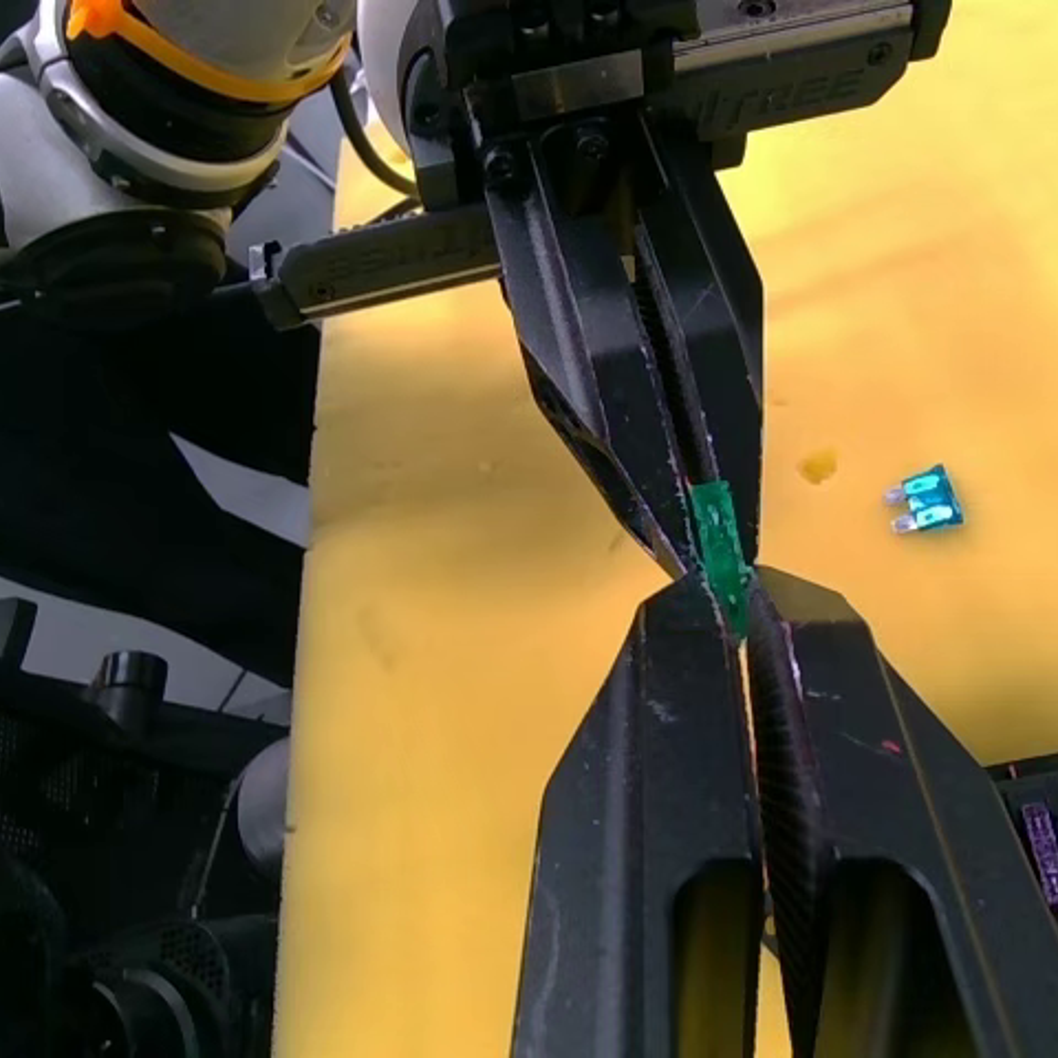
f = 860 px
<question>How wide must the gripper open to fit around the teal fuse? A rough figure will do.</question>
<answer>about 2 cm</answer>
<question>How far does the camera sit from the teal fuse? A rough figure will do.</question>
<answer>about 23 cm</answer>
